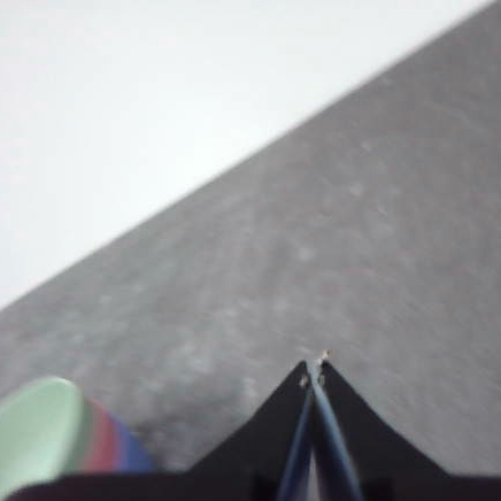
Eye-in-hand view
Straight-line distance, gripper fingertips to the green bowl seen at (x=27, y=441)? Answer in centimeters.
30.8
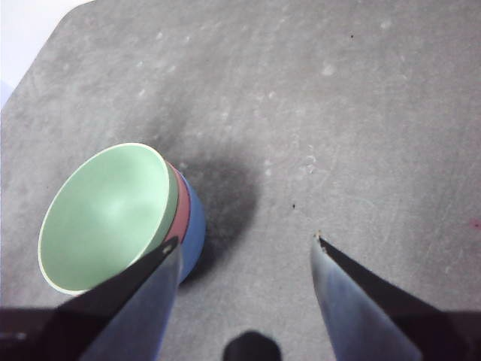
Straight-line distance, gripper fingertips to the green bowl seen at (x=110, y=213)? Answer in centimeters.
28.3
